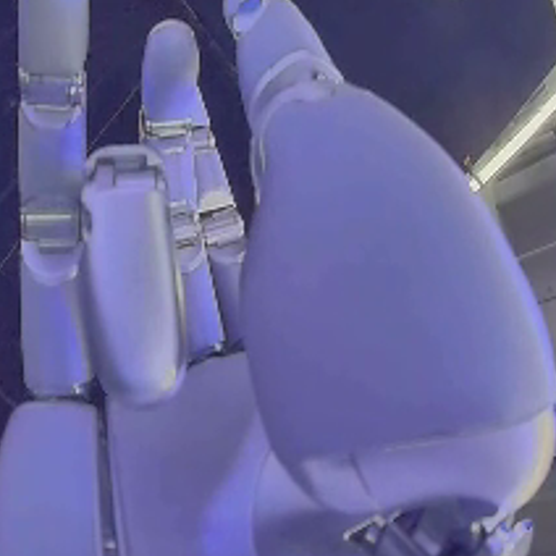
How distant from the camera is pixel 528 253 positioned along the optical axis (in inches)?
103.65

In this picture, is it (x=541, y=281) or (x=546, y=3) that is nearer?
(x=546, y=3)

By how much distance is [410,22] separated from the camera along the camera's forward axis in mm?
882

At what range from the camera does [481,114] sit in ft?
3.37

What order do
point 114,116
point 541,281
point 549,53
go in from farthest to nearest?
point 541,281, point 549,53, point 114,116

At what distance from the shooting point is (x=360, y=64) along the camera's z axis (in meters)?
0.96

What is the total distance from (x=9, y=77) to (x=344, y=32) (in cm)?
88.7

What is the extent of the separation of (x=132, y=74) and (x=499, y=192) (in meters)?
3.37

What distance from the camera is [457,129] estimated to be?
1.06 metres

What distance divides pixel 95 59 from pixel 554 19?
1.42 meters

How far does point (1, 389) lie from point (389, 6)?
1.22m

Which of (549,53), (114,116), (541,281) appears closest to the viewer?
(114,116)

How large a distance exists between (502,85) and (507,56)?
0.272 ft

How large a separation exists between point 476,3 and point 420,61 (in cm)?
23.9

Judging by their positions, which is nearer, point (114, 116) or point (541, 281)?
point (114, 116)

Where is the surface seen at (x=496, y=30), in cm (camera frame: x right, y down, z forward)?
(71.6, -58.8, 87.1)

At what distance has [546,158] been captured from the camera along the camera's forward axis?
8.932 feet

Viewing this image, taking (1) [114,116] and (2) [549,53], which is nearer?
(1) [114,116]

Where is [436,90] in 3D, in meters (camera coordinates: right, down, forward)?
(0.516, -0.457, 0.990)

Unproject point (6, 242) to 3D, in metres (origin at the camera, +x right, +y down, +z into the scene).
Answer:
(-0.531, -0.017, 0.588)

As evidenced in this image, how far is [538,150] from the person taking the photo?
2.71 m

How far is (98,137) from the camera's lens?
2.340 feet

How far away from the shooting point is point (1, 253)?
1.912 ft
